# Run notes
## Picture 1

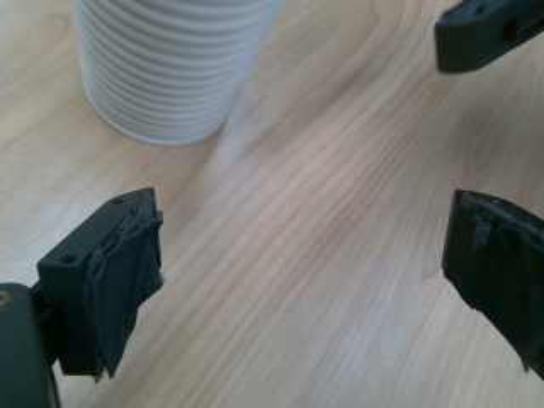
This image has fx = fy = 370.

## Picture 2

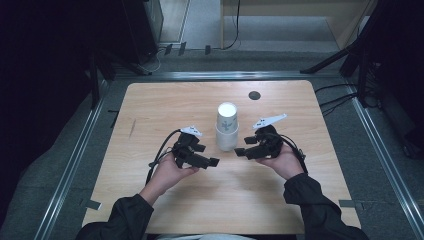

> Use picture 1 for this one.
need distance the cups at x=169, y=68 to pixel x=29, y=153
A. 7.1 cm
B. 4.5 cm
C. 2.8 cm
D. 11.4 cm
A.
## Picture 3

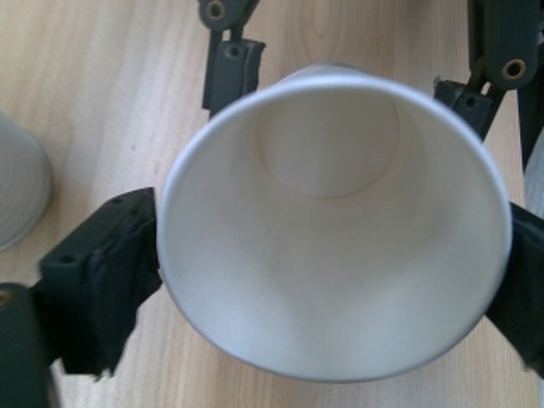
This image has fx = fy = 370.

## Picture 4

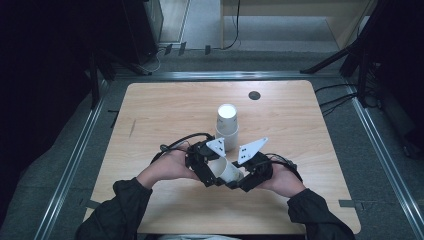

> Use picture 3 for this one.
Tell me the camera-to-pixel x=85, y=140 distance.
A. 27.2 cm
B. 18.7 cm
B.
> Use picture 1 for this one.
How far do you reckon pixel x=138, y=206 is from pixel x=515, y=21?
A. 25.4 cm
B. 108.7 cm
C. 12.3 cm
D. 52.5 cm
C.
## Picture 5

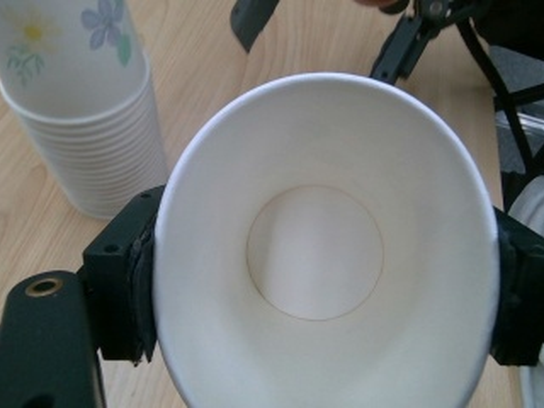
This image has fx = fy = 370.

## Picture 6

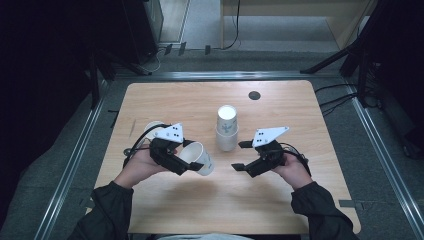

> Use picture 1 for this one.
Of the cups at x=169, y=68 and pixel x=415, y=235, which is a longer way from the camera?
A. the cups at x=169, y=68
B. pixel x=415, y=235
B.
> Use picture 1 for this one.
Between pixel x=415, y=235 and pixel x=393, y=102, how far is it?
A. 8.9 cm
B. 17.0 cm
A.
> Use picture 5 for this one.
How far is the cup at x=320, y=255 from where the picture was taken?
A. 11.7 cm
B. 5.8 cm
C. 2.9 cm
A.
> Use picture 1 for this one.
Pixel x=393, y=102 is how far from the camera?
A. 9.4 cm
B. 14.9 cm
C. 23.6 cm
C.
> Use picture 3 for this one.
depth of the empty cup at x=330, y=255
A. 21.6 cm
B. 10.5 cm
B.
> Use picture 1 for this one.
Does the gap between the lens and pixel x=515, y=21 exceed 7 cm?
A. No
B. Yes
B.
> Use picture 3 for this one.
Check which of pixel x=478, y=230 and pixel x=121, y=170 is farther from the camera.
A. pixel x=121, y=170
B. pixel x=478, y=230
A.
